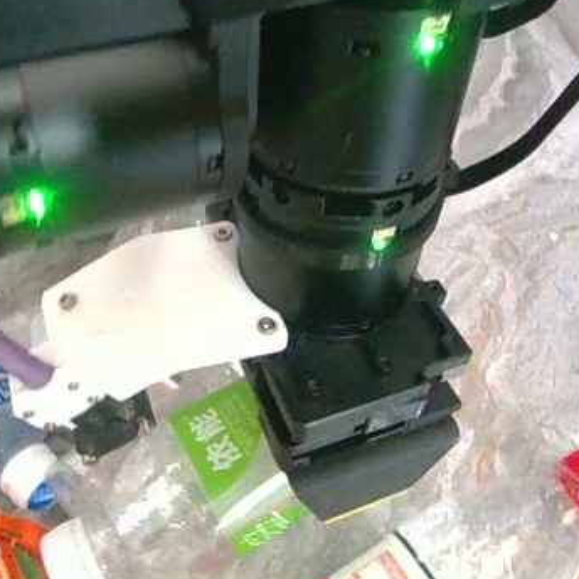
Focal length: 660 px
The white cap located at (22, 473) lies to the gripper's left.
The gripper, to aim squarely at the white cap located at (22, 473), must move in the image down.
